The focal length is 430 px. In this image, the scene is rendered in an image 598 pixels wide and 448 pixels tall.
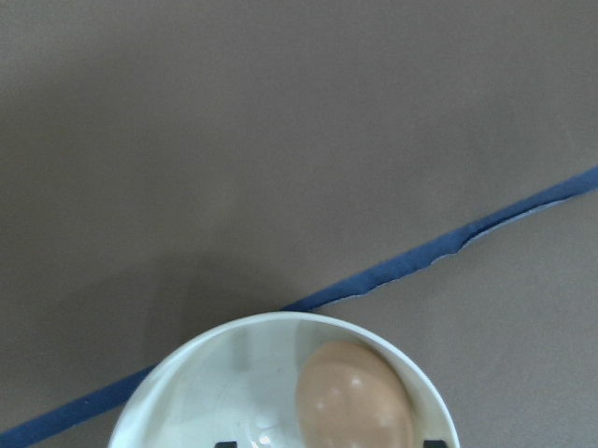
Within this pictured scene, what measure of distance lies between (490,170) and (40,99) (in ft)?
0.633

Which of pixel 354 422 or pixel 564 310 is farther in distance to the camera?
pixel 564 310

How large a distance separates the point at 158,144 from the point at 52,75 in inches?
2.00

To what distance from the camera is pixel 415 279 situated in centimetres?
19.2

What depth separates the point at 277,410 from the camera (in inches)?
7.44

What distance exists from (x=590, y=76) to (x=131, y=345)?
233 mm

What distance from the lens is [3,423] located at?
0.185 meters

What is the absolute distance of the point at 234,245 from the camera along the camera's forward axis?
0.612 ft

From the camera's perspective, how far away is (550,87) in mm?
191

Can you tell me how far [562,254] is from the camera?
195 millimetres

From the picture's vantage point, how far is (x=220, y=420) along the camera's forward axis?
187 millimetres

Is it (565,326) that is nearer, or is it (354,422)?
(354,422)

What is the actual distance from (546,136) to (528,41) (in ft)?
0.138

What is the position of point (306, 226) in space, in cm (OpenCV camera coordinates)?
(0.3, 0.0, 18.8)

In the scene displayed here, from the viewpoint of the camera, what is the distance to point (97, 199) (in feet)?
0.597

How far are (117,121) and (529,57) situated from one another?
0.587ft

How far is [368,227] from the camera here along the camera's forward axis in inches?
7.46

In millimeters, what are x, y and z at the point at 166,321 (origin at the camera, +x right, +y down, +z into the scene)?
(-57, 41, 186)

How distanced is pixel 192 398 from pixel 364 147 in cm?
13.0

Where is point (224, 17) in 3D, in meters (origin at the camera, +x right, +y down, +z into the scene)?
(-0.031, -0.087, 0.180)
